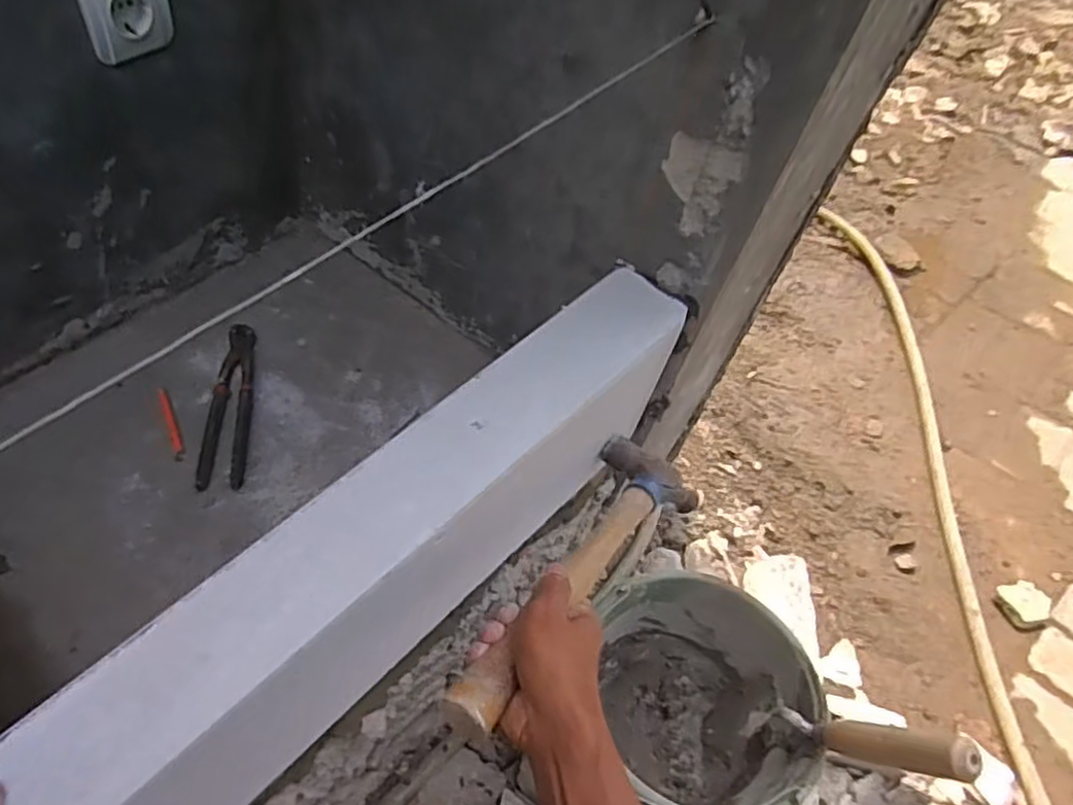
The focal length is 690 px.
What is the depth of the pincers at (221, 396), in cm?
78.0
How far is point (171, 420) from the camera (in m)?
0.761
